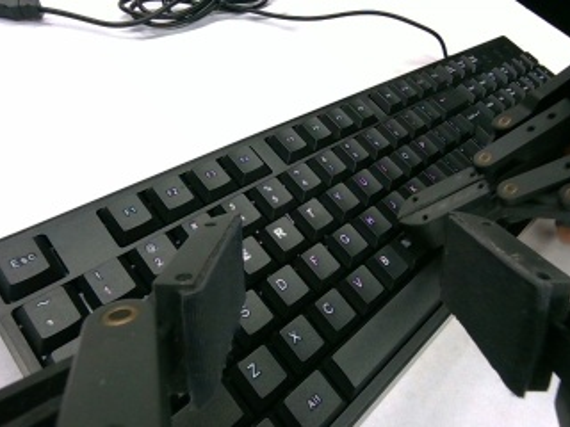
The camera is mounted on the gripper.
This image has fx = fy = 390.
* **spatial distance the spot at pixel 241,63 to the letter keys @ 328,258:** 6.4 inches
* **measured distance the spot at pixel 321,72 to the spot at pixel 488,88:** 5.1 inches
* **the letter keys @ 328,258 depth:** 6.5 inches
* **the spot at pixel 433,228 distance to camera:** 6.9 inches
